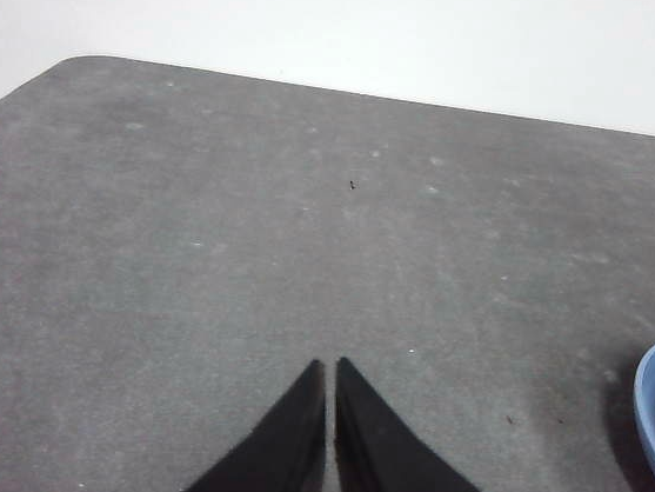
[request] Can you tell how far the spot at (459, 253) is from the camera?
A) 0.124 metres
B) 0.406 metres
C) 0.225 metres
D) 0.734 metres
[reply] B
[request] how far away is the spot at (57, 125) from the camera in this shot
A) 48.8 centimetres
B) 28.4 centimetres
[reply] A
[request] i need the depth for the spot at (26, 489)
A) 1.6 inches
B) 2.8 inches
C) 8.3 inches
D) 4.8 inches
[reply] C
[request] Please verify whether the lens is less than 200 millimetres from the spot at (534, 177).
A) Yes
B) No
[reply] B
